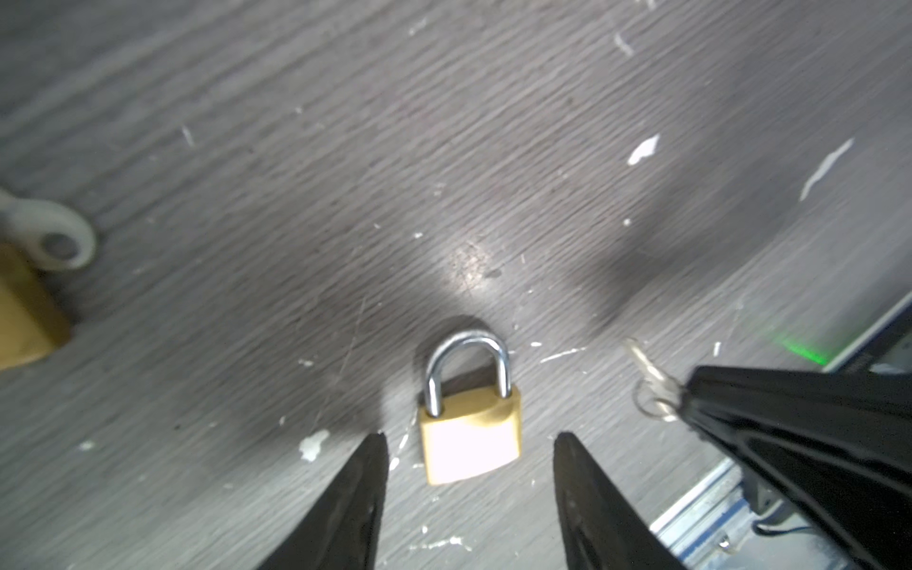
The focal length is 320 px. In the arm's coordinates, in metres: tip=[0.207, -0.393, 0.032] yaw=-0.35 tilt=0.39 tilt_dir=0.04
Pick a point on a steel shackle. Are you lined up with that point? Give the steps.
Steel shackle: at (470, 337)
Spot straight below the gripper: (454, 431)
Offset right in the picture ≈ 0.008 m
Offset up in the picture ≈ 0.028 m
Picture right, in the arm's axes = (cos(yaw), sin(yaw)) = (cos(-0.35), sin(-0.35)) = (0.939, -0.343)
Picture up, in the arm's axes = (-sin(yaw), cos(yaw)) = (0.343, 0.939)
Move = offset right * picture right + offset up * picture up = 0.008 * (0.939, -0.343) + 0.028 * (0.343, 0.939) = (0.017, 0.024) m
Target = tip + move = (0.207, -0.393) + (0.017, 0.024) = (0.224, -0.369) m
Distance to move = sqrt(0.017^2 + 0.024^2) = 0.029 m
Lined up (within 0.02 m)? 0.029 >= 0.02, so no
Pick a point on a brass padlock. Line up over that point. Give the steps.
Brass padlock: at (470, 422)
Spot straight below the gripper: (454, 431)
Offset right in the picture ≈ 0.006 m
Offset up in the picture ≈ 0.002 m
Picture right, in the arm's axes = (cos(yaw), sin(yaw)) = (cos(-0.35), sin(-0.35)) = (0.939, -0.343)
Picture up, in the arm's axes = (-sin(yaw), cos(yaw)) = (0.343, 0.939)
Move = offset right * picture right + offset up * picture up = 0.006 * (0.939, -0.343) + 0.002 * (0.343, 0.939) = (0.006, 0.000) m
Target = tip + move = (0.207, -0.393) + (0.006, 0.000) = (0.213, -0.393) m
Distance to move = sqrt(0.006^2 + 0.000^2) = 0.006 m
Lined up to begin with (within 0.02 m)? 0.006 < 0.02, so yes
